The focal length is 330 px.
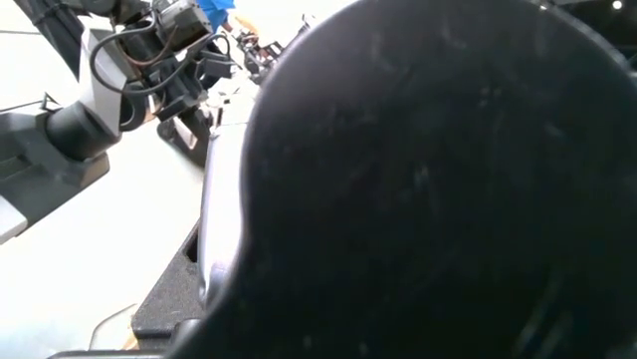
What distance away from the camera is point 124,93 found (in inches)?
17.68

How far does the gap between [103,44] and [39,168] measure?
193 millimetres

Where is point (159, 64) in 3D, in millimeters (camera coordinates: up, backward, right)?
(161, -459, -223)

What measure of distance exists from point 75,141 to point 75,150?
0.014 metres

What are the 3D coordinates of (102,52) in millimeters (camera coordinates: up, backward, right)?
(168, -433, -288)

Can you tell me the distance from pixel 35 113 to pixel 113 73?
140 millimetres

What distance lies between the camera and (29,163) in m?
0.427

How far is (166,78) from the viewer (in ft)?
1.513

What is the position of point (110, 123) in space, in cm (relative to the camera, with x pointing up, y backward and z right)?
(8.0, -47.3, -30.1)

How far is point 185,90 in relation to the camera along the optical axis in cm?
47.5

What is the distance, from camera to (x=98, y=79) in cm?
41.9

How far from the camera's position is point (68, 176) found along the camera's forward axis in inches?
18.31

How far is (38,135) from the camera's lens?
0.451 metres

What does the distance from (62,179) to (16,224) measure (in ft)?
0.321

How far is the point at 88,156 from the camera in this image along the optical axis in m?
0.497

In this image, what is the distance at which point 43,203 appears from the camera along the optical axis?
42.0 centimetres
